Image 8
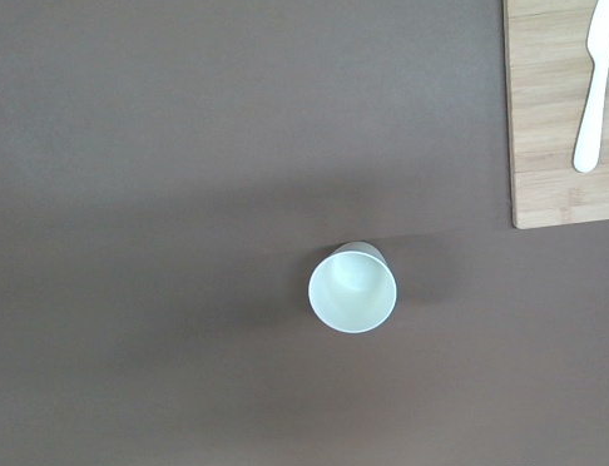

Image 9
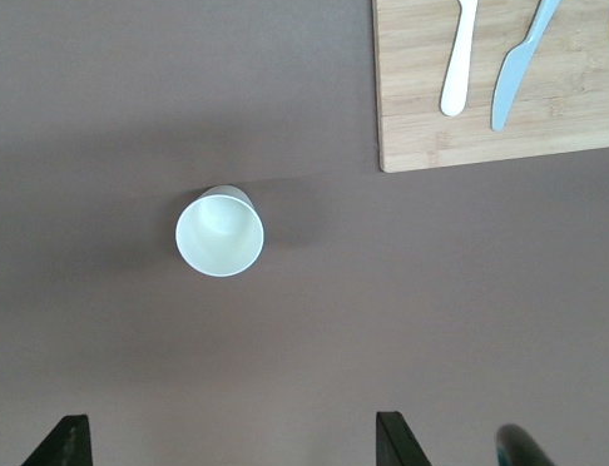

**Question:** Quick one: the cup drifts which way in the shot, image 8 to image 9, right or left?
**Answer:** left

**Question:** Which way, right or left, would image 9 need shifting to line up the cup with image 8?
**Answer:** right

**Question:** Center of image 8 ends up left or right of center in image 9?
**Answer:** left

